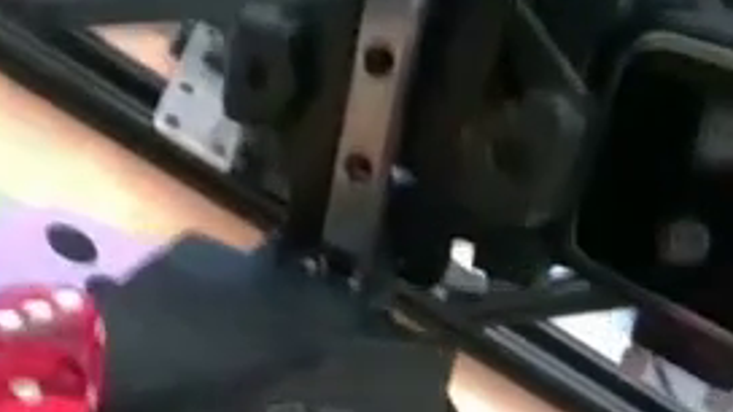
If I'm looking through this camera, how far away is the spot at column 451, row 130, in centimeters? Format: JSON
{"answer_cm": 15.7}
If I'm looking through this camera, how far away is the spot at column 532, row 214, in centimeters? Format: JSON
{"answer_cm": 15.5}
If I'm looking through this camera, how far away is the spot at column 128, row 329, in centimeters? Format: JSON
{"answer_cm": 12.7}
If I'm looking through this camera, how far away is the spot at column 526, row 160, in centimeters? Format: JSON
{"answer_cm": 15.3}
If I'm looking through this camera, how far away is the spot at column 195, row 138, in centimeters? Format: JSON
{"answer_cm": 49.5}
